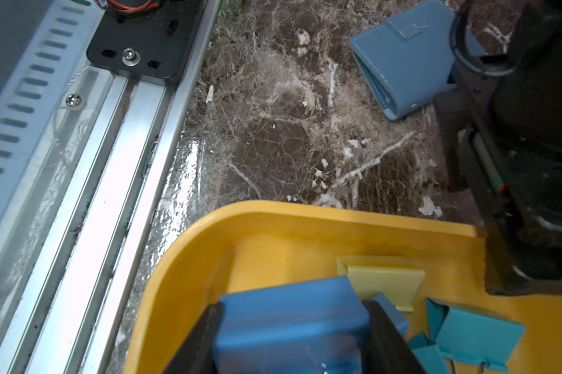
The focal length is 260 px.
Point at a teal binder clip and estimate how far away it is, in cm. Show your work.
Location: (475, 337)
Opposite edges: (463, 362), (477, 308)
Apparent span = sqrt((477 - 463)**2 + (362 - 308)**2) = 56 px
True span ~ 3.4 cm
Depth = focal length * true span / apparent span = 260 * 3.4 / 56 = 15.8 cm
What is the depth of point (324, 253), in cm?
18.6
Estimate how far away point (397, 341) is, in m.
0.073
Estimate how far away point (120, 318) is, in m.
0.168
